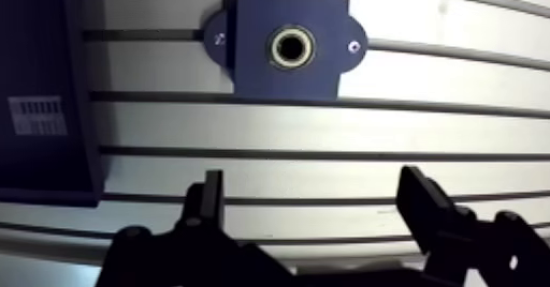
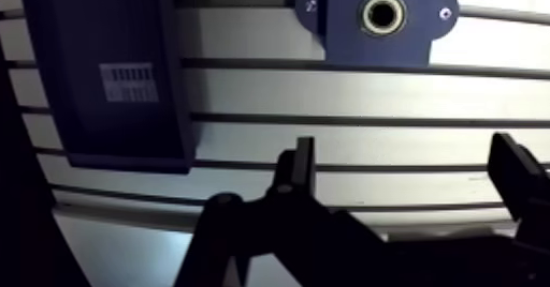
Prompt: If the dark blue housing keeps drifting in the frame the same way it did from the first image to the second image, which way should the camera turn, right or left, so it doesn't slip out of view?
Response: right

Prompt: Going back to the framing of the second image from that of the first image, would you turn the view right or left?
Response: left

